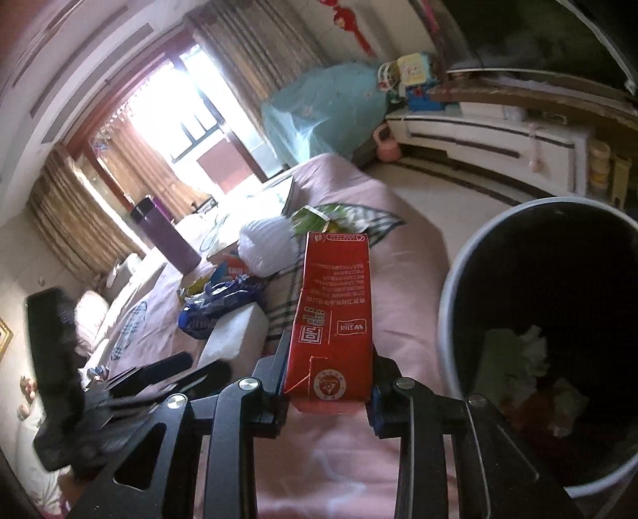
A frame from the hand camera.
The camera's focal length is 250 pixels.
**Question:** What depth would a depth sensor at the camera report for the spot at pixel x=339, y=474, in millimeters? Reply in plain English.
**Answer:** Maybe 113 mm.

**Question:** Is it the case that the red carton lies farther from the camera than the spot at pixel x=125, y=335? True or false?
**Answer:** false

